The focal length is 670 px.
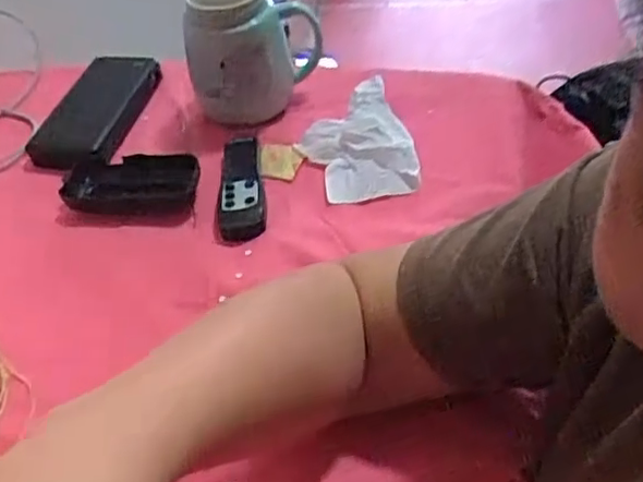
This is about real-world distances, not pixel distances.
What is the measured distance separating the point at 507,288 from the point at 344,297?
0.088 m

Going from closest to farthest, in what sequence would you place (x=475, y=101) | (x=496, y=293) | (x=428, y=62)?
(x=496, y=293), (x=475, y=101), (x=428, y=62)

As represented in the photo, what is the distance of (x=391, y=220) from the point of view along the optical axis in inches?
20.53

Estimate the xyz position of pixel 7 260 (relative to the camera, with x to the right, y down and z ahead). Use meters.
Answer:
(-0.249, 0.015, 0.527)

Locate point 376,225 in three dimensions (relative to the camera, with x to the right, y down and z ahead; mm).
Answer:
(43, -12, 518)

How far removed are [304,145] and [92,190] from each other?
0.181 metres

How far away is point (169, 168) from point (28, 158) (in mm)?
140

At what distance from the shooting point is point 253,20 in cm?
55.4

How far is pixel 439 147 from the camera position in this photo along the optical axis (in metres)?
0.582

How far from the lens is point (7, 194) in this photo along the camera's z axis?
0.580 metres

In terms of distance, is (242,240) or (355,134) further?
(355,134)

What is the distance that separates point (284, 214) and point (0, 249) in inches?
9.05

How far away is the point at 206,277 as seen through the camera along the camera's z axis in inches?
18.97

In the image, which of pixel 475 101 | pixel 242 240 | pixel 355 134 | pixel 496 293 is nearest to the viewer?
pixel 496 293

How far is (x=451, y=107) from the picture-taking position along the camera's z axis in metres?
0.614

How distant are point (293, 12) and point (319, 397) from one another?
369 millimetres

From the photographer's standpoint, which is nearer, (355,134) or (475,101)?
(355,134)

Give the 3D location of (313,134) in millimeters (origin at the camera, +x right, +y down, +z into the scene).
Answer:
(-7, -92, 573)

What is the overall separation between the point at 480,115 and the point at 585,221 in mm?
275

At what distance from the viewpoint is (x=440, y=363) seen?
35.9 cm

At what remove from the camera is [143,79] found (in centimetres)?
67.9

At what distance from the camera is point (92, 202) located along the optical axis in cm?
55.0
